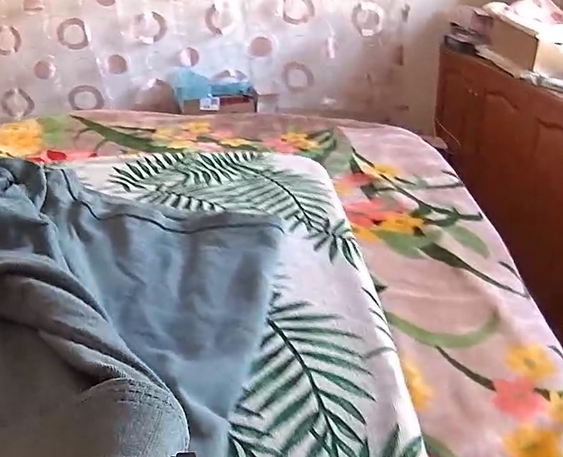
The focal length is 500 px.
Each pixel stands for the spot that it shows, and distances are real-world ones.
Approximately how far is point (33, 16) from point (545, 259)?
2.132m

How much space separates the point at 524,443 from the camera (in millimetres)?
547

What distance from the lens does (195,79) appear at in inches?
80.40

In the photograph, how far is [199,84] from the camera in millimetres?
2020

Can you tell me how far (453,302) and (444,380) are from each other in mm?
184

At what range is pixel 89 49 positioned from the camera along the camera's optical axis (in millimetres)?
1978

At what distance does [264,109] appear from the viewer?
7.029 feet

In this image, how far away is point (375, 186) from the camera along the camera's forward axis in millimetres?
1159

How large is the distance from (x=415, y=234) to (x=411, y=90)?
1.407 metres

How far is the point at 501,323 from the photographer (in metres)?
0.760

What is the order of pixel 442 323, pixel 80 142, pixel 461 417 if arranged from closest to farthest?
1. pixel 461 417
2. pixel 442 323
3. pixel 80 142

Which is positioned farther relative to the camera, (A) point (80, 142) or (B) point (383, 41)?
(B) point (383, 41)

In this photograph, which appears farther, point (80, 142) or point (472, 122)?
point (472, 122)

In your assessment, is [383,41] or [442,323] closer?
[442,323]

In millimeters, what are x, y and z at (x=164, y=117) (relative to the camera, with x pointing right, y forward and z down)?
(-355, 1555, -363)

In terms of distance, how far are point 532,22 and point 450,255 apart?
4.071 ft

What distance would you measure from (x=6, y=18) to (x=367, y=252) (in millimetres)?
1879

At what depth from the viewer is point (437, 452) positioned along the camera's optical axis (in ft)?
1.761

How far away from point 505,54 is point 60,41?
1.767 metres

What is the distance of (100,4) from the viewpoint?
74.41 inches

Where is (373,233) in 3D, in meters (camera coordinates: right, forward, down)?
(0.179, 0.969, 0.004)

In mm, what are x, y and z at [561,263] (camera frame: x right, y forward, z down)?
(850, 1350, 51)

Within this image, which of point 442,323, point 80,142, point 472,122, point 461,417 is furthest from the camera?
point 472,122
